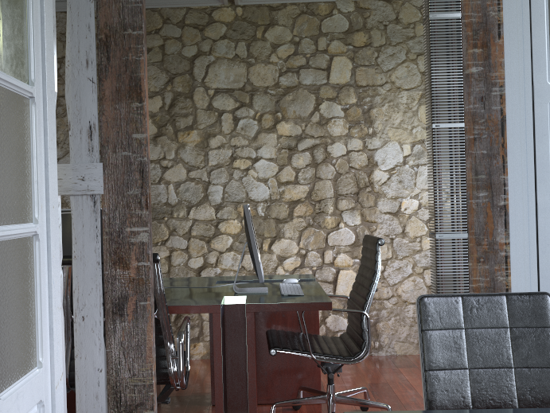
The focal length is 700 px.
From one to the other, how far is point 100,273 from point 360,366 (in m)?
3.01

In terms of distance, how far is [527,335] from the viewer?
7.40ft

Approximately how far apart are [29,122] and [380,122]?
3.76m

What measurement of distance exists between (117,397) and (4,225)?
39.4 inches

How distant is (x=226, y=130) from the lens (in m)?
5.53

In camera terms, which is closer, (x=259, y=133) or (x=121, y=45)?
(x=121, y=45)

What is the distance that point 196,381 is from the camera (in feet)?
15.9

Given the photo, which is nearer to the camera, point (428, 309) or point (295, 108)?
point (428, 309)

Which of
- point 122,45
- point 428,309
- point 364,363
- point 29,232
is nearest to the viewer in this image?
point 29,232

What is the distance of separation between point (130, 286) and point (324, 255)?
9.99 feet

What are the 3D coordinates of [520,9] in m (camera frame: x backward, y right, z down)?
(-2.59, 0.88, -0.71)

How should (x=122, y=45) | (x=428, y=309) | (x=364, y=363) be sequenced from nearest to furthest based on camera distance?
(x=428, y=309) < (x=122, y=45) < (x=364, y=363)

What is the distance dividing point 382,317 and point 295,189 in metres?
1.21

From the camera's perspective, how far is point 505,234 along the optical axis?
102 inches

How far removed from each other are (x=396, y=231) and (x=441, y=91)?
10.1ft

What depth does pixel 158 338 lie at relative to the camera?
310cm

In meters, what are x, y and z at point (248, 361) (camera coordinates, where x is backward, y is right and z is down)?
(-3.44, -0.13, 0.76)

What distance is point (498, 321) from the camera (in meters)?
2.27

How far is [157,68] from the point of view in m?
5.51

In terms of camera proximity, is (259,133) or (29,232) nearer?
(29,232)

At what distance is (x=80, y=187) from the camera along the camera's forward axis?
264 cm

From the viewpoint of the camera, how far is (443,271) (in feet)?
8.47

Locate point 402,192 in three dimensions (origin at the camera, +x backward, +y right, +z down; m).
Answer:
(-5.56, 0.99, -0.11)
